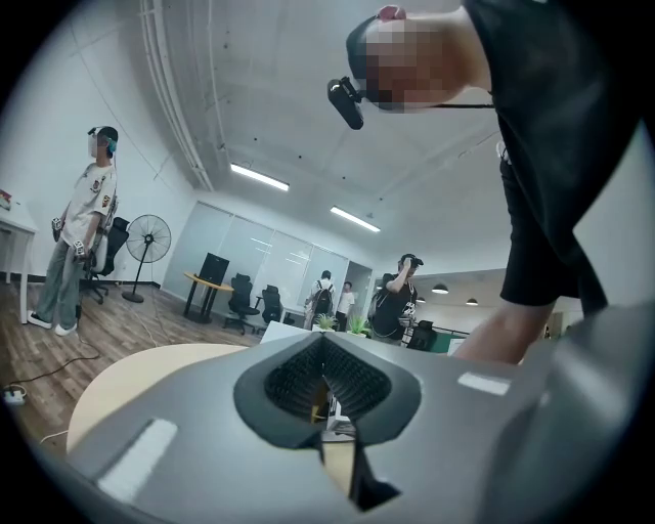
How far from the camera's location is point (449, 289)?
4419mm

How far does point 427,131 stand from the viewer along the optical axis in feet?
6.027

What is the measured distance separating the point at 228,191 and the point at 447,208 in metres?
5.788

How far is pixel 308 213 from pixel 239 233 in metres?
2.063

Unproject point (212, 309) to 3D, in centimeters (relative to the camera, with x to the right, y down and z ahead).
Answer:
(-279.4, 119.6, 318.7)

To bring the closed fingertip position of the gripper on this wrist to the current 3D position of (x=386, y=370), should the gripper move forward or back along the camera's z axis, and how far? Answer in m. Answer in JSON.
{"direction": "back", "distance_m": 0.052}

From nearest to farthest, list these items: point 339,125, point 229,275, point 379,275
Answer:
point 339,125
point 229,275
point 379,275

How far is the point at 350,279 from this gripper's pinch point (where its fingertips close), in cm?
516.8

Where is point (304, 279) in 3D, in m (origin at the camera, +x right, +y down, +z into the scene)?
(-0.616, 0.534, 4.266)

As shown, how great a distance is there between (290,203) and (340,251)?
2131 mm

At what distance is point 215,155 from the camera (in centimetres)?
291.8

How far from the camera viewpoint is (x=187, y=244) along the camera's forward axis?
312.7 cm

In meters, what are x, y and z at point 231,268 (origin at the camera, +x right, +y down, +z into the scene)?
(-2.391, 0.196, 3.543)

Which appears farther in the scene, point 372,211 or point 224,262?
point 372,211

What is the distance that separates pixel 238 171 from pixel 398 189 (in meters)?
3.583

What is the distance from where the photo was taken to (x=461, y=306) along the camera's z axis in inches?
154.53

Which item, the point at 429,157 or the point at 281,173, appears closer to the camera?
the point at 429,157

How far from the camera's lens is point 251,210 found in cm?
391.6

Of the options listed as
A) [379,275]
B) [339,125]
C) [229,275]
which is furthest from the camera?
[379,275]

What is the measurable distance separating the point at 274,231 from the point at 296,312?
2271 millimetres

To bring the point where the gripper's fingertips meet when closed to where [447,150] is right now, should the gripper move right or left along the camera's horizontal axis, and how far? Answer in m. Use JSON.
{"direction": "right", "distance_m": 2.152}

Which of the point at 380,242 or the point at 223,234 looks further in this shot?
the point at 380,242

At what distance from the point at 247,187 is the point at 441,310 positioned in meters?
7.330

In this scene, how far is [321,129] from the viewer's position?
7.922 ft

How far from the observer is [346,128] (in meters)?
2.291

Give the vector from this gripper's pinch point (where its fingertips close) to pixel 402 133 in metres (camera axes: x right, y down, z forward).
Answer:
(1.312, -2.265, 1.949)

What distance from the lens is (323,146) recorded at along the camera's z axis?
2800mm
